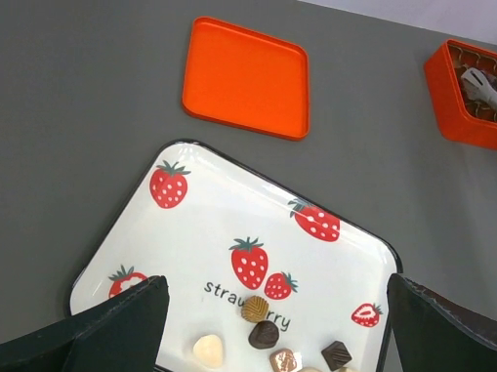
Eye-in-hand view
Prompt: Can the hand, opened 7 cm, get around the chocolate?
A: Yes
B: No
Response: A

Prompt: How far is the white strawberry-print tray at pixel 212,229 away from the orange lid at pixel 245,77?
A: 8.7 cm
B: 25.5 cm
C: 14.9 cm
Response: B

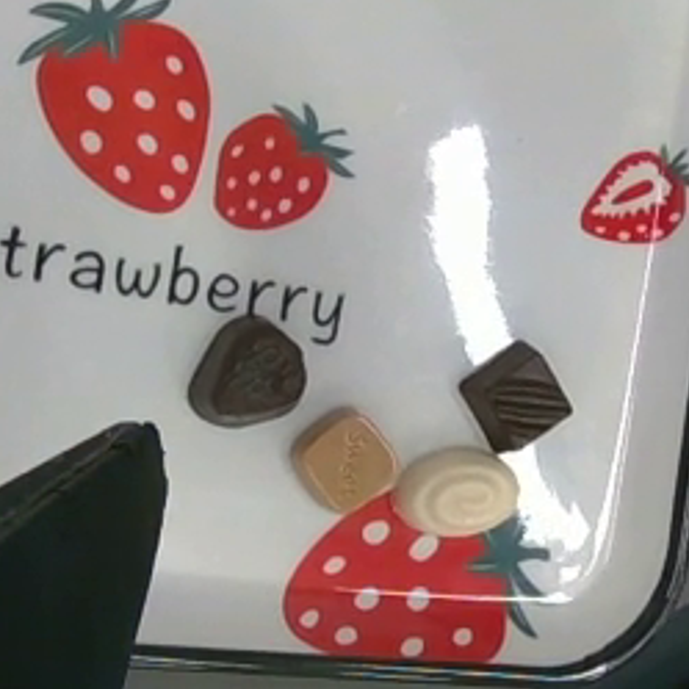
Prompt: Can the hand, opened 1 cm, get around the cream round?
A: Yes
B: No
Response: B

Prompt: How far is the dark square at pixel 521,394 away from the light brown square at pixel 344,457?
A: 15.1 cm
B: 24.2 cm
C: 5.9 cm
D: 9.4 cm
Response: C

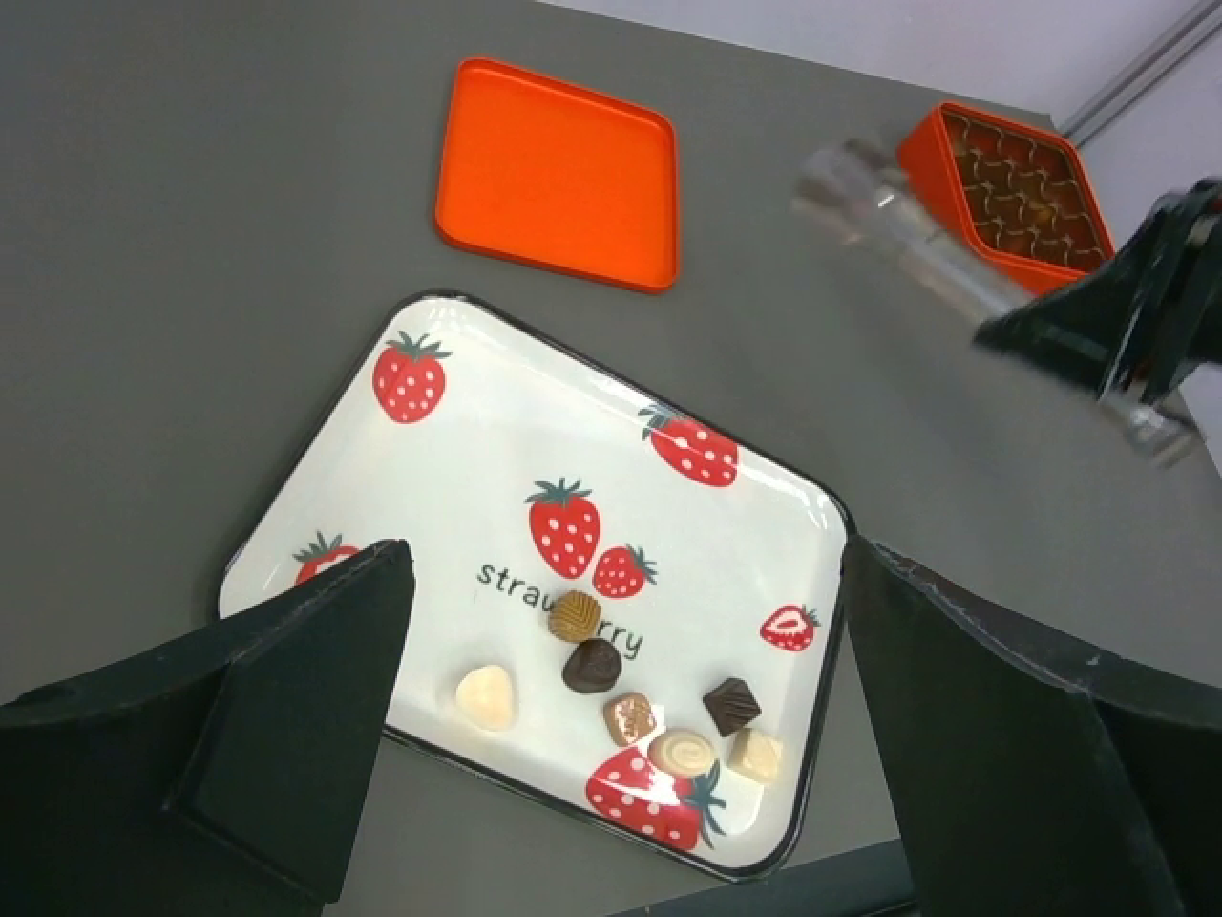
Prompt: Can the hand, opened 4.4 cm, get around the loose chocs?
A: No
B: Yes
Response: B

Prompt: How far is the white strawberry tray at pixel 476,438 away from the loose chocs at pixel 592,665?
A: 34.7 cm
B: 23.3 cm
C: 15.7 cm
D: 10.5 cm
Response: C

